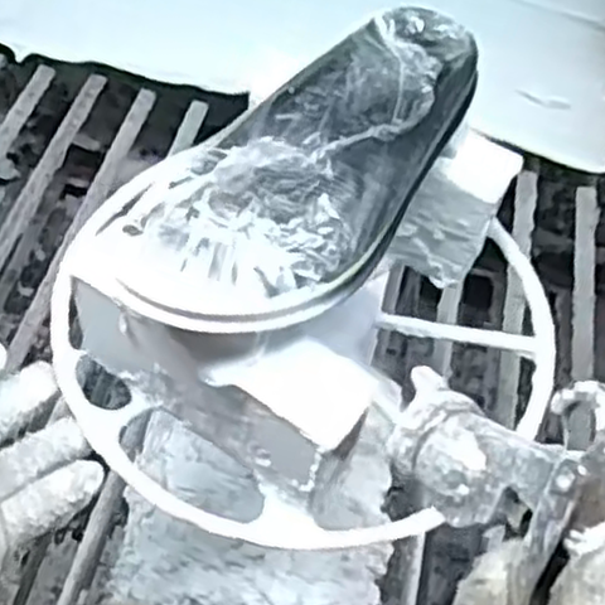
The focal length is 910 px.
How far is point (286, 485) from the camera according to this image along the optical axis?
439 millimetres

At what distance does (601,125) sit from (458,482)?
860mm

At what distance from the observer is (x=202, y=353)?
15.43 inches

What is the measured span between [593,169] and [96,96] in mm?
582

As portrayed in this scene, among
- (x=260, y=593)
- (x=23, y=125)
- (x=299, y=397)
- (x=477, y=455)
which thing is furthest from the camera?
(x=23, y=125)

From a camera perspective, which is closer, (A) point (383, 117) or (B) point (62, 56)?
(A) point (383, 117)

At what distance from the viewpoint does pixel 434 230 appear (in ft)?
1.688

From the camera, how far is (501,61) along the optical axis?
1.066 m

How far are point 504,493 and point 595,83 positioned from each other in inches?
35.91

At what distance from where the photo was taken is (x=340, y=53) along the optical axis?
0.456m

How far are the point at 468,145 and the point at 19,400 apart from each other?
0.276m

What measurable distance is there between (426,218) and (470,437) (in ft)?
0.817

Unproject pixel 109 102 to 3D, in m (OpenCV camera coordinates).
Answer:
(-0.234, -0.241, 1.092)

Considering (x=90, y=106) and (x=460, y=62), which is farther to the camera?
(x=90, y=106)

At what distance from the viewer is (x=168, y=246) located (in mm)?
367

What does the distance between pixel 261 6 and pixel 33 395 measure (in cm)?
80.1

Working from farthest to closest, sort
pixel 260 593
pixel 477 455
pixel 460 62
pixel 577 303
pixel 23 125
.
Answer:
pixel 23 125
pixel 577 303
pixel 260 593
pixel 460 62
pixel 477 455

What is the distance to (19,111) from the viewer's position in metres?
1.072

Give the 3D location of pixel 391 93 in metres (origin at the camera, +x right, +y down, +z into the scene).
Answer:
(0.042, -0.100, 0.440)

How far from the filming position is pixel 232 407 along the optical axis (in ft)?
1.353

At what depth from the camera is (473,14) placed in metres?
1.103

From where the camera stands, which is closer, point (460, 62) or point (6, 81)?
point (460, 62)

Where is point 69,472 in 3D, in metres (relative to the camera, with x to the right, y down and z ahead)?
(-0.117, 0.085, 0.450)
